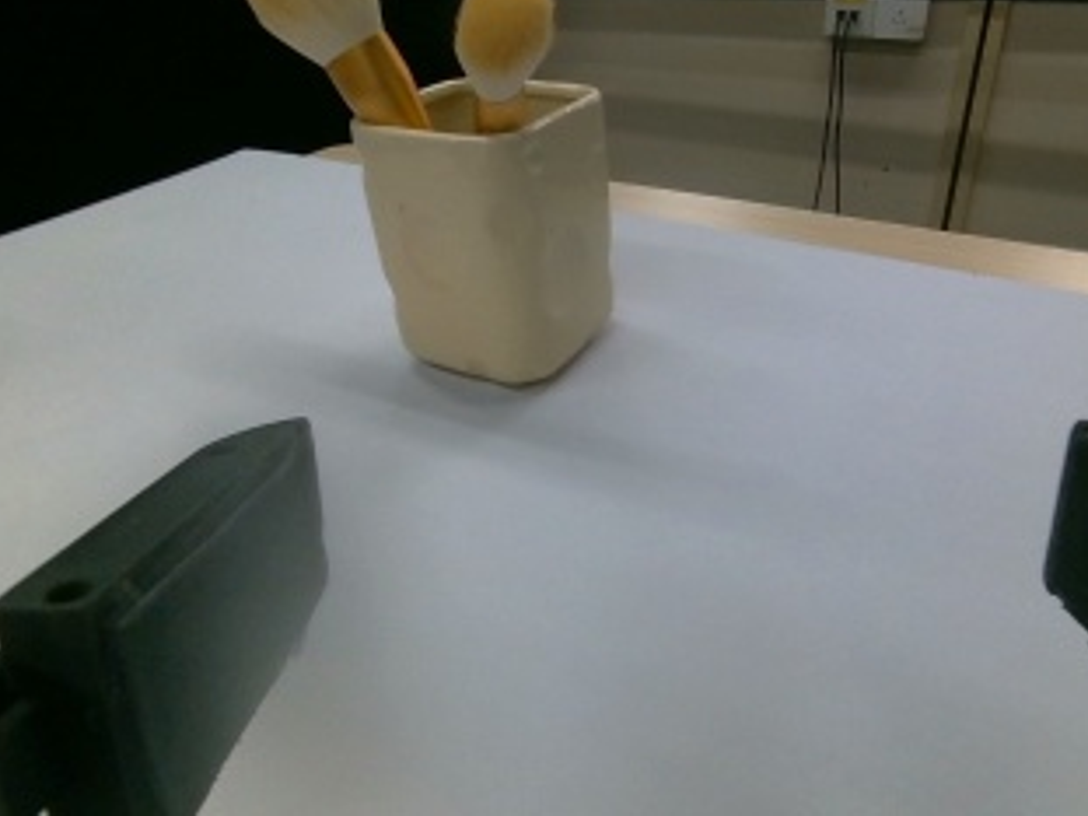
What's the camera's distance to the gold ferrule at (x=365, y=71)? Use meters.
around 0.276 m
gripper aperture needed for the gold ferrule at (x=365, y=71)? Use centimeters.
around 2.5 cm
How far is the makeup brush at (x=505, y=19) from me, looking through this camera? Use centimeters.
around 23.2 cm
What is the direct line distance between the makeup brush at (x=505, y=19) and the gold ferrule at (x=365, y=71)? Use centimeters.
around 7.2 cm
